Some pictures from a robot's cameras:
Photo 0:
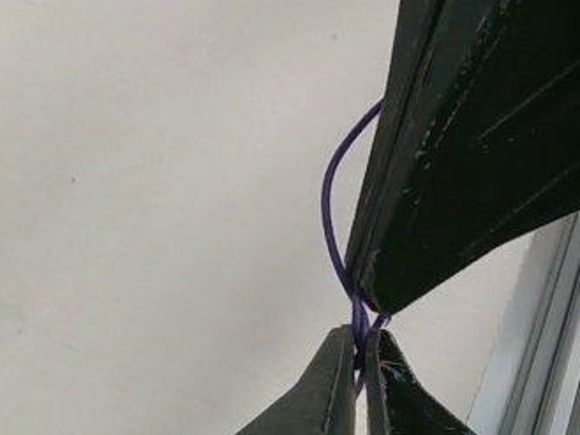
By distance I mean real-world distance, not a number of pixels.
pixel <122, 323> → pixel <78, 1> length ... 25.7cm
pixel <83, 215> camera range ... 39.9cm
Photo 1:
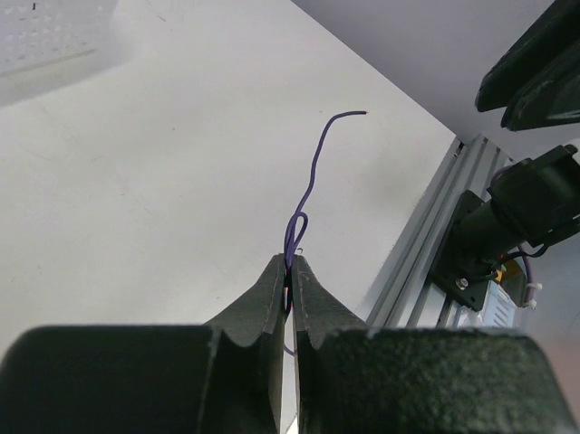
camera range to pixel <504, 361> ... 3.1cm
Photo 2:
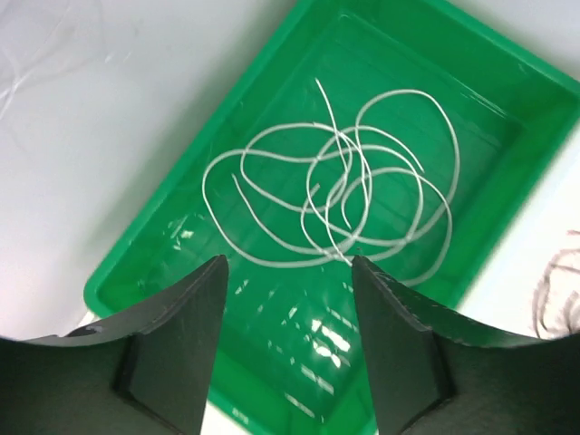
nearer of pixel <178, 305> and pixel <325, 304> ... Pixel <178, 305>
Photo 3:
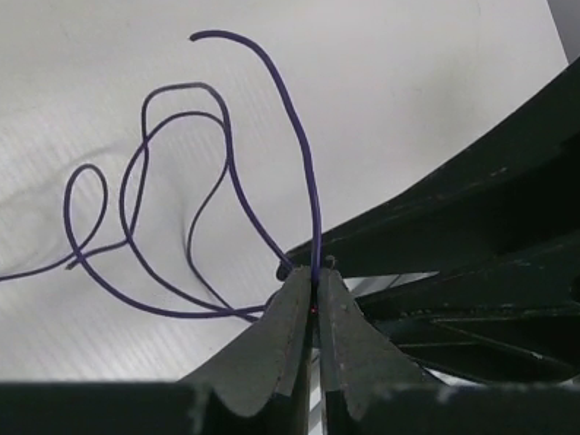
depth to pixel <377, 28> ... 42.3cm
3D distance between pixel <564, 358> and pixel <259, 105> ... 24.3cm
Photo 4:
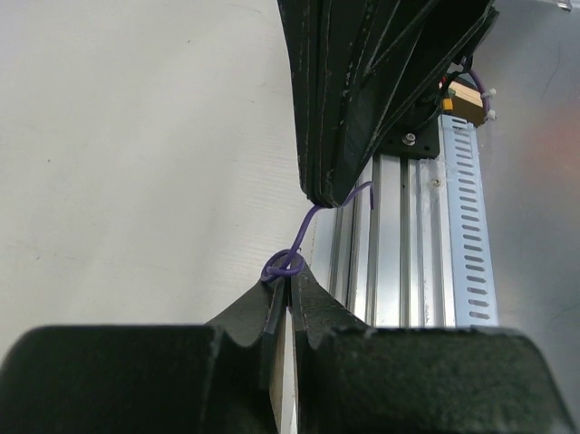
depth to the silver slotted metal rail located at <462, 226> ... 34.5cm
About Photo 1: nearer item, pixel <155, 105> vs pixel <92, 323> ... Pixel <92, 323>
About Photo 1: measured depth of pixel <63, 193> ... 27.9cm
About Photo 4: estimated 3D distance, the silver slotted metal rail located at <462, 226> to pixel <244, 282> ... 21.6cm
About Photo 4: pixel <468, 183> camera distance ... 37.0cm
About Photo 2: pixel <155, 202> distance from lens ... 28.5cm
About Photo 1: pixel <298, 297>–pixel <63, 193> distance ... 26.3cm
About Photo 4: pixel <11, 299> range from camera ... 27.0cm
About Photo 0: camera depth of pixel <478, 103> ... 12.0cm
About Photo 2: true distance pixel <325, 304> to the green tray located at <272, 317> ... 5.0cm
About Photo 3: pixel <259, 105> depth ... 34.7cm
